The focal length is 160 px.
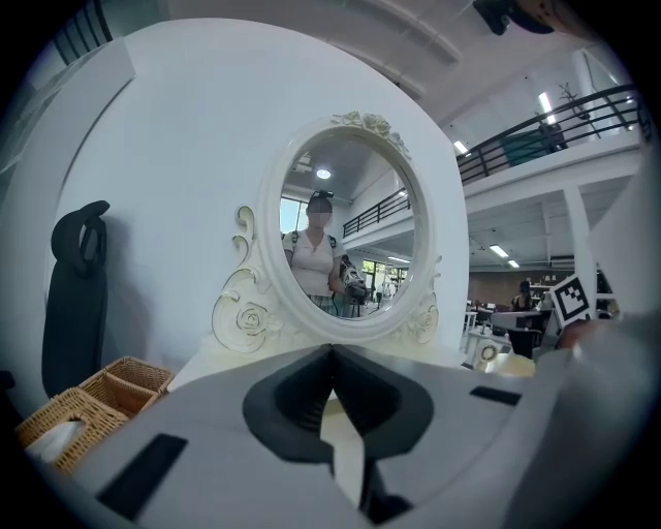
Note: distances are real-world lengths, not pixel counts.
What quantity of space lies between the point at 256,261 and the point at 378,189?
1.461ft

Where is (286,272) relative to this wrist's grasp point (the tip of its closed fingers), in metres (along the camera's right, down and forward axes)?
(-0.097, -0.040, 0.204)

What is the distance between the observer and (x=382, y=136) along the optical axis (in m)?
0.426

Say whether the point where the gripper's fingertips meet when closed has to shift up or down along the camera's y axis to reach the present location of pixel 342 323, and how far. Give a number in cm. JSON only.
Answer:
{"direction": "down", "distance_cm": 8.4}

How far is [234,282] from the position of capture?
0.289 metres

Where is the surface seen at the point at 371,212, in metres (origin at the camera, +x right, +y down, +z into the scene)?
(0.132, -0.172, 0.478)

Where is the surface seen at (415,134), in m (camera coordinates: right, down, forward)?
(0.391, -0.599, 0.535)

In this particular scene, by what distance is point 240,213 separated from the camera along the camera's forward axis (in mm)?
291

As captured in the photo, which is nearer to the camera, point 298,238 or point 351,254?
point 298,238

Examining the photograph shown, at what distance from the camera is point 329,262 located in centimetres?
41.1

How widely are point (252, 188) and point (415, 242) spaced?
517 millimetres

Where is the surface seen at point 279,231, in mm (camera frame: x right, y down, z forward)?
(-106, -71, 314)

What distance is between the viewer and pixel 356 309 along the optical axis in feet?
1.365

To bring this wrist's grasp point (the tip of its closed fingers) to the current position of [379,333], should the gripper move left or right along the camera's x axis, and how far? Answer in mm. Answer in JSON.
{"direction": "right", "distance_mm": 123}

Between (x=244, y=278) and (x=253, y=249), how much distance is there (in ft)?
0.205

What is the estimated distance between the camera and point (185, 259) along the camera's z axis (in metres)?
0.256

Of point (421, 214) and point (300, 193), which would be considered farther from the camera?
point (421, 214)

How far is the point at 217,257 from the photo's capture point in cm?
28.3

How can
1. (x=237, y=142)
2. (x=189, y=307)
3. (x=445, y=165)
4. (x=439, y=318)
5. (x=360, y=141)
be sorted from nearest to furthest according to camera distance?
(x=189, y=307), (x=237, y=142), (x=360, y=141), (x=439, y=318), (x=445, y=165)

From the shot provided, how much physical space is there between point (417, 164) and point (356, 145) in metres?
0.259

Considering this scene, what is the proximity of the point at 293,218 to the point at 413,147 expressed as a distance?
0.593m

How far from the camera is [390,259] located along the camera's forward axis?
48.3 centimetres

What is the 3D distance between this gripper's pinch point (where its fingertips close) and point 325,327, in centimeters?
24.3

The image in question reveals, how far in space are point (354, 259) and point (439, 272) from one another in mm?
336

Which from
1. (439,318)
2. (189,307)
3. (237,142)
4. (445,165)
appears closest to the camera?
(189,307)

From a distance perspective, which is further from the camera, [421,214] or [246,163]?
[421,214]

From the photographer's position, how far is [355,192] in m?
0.461
